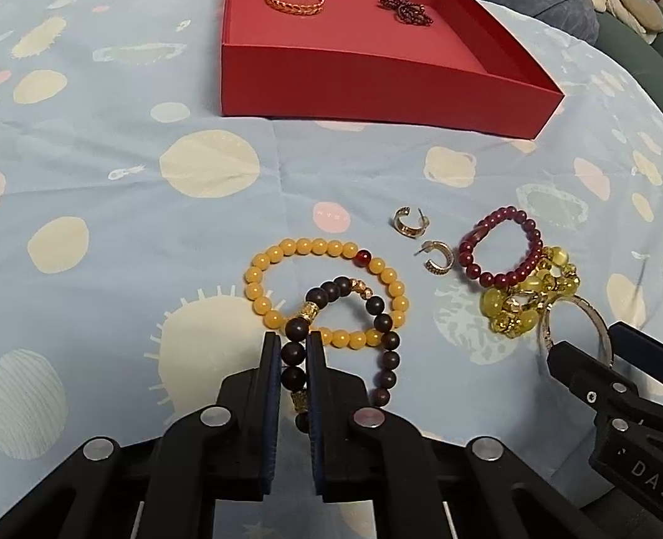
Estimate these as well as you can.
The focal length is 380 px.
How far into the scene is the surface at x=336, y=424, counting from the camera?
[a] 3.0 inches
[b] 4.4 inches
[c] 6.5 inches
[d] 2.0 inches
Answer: [a] 3.0 inches
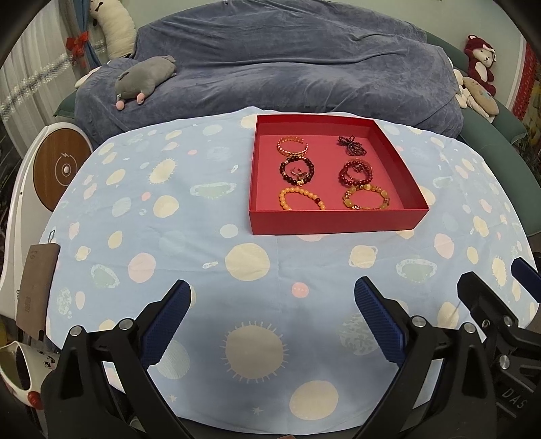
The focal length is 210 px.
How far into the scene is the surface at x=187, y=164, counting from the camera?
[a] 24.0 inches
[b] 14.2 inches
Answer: [b] 14.2 inches
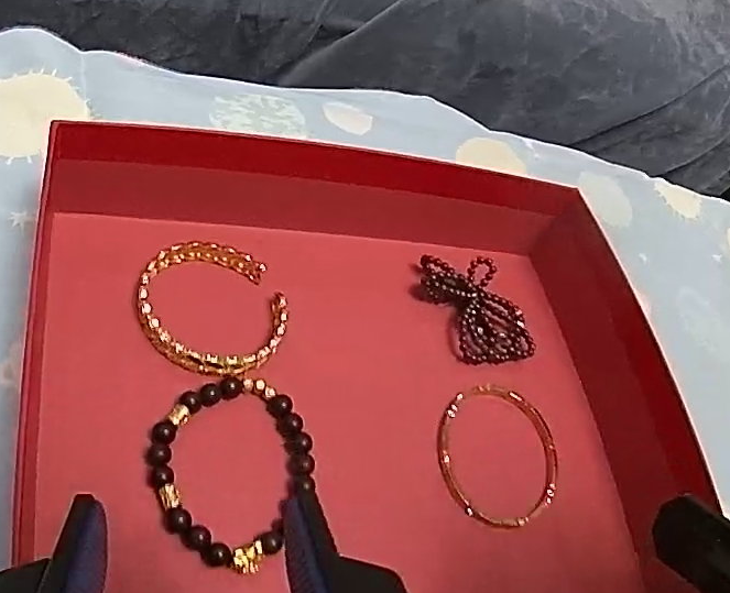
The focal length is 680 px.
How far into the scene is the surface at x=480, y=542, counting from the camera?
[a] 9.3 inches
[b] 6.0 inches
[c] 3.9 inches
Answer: [a] 9.3 inches
